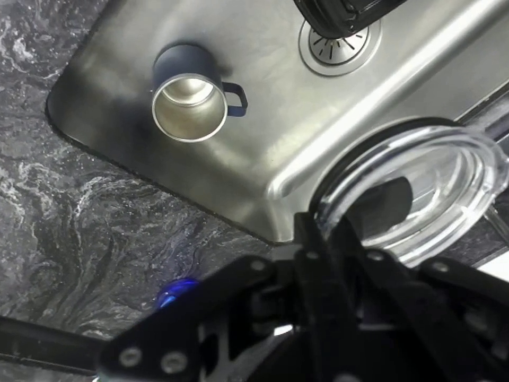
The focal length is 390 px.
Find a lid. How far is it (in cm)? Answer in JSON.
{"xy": [441, 159], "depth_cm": 17.9}
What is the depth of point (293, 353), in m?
0.087
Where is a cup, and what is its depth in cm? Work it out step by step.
Pixel: (191, 107)
Edge pixels: (164, 51), (216, 132)
Span in the image = sqrt((216 - 164)^2 + (132 - 51)^2) = 96 px
True span ≈ 12.5 cm
Depth = focal length * true span / span in the image = 390 * 12.5 / 96 = 50.8 cm
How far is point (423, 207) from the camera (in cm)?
19.2
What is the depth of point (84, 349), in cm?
73.2
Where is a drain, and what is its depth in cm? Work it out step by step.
Pixel: (332, 57)
Edge pixels: (299, 49), (376, 48)
Span in the image = sqrt((376 - 299)^2 + (49 - 48)^2) = 77 px
True span ≈ 11.4 cm
Depth = focal length * true span / span in the image = 390 * 11.4 / 77 = 57.7 cm
